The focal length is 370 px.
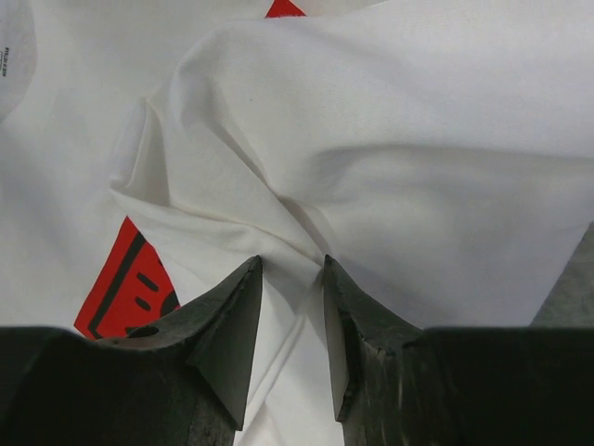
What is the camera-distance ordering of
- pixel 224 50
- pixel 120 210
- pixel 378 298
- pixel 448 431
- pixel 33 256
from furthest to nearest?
pixel 33 256 → pixel 120 210 → pixel 378 298 → pixel 224 50 → pixel 448 431

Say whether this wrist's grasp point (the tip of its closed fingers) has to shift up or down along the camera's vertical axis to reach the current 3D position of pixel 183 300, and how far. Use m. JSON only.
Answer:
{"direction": "down", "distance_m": 0.025}

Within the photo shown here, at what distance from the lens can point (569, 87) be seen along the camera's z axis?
0.100 meters

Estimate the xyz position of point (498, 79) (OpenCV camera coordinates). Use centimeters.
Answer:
(5.4, -3.9, 10.0)

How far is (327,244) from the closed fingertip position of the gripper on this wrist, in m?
0.017

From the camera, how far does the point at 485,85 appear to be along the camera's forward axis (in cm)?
9.9

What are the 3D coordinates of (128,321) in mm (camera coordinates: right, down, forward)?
(-113, 64, 233)

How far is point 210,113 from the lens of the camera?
128mm

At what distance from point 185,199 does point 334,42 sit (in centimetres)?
8.1

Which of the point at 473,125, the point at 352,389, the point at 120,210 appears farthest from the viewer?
the point at 120,210

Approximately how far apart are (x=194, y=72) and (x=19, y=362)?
10.7 cm

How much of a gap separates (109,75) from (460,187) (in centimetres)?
16.7

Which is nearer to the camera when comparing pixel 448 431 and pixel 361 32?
pixel 448 431

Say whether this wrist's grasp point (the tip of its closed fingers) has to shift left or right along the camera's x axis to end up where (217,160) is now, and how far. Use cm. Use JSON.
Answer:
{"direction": "left", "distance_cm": 2.6}

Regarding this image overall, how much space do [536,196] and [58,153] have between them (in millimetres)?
238

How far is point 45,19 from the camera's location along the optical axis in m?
0.181

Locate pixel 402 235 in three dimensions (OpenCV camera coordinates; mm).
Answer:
(36, 5, 136)

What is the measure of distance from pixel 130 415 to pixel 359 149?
8.5 cm

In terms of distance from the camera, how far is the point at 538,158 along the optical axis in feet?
0.340

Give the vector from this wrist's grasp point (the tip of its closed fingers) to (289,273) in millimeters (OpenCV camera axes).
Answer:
(-1, 3, 2)

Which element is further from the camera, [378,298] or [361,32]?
[378,298]

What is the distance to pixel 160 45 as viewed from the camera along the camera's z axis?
15.8 cm

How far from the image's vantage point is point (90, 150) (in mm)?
197

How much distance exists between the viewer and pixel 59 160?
0.211 m

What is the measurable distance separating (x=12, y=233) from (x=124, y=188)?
0.168 meters

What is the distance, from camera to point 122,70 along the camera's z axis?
17.1 cm
